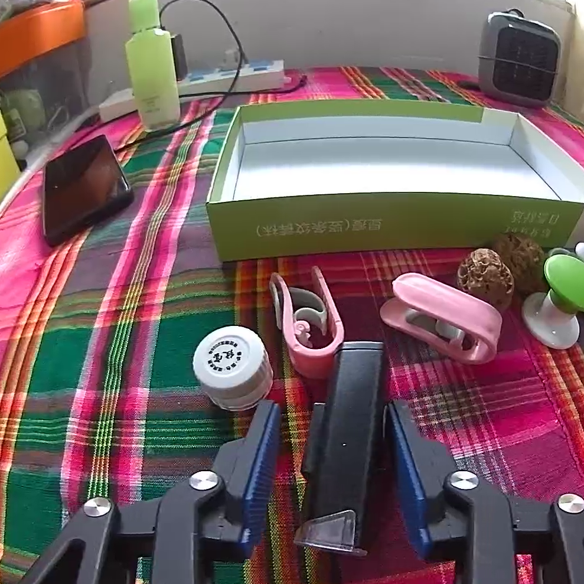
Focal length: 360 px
Prompt: Could a parallel gripper set to 1 centimetre close around the pink clip at 428,310?
(A) Yes
(B) No
Response: (B) No

Prompt: The power strip at 258,75 is how far from the camera?
(A) 37 centimetres
(B) 10 centimetres
(C) 19 centimetres
Response: (A) 37 centimetres

